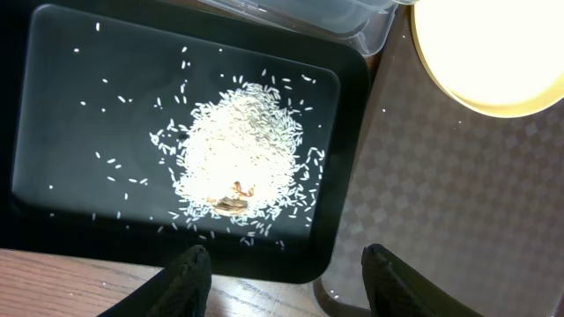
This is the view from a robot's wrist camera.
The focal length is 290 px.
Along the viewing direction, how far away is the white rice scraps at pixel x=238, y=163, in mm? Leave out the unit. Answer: 243
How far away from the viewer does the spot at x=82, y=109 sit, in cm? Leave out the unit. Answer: 22.4
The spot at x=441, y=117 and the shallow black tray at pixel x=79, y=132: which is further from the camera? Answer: spot at x=441, y=117
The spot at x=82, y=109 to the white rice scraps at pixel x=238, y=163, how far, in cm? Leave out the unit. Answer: 12.9
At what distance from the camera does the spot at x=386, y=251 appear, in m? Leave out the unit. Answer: 0.085
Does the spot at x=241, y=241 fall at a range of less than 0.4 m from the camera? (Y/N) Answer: Y
